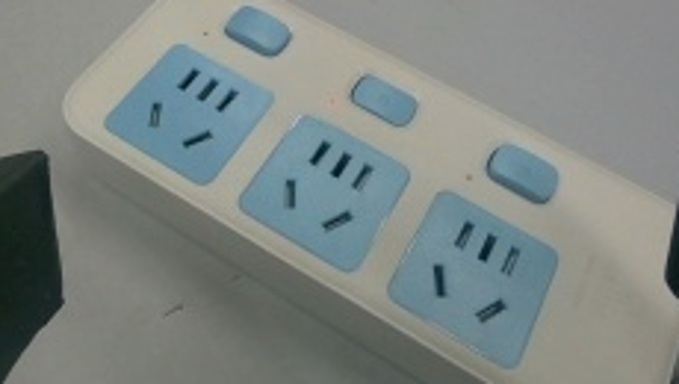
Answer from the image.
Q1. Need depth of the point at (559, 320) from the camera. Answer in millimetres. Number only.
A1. 157

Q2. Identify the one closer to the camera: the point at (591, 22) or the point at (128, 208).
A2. point at (128, 208)

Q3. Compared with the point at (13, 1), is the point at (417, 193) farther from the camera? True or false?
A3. False.

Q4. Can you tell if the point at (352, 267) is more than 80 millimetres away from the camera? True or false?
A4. True.

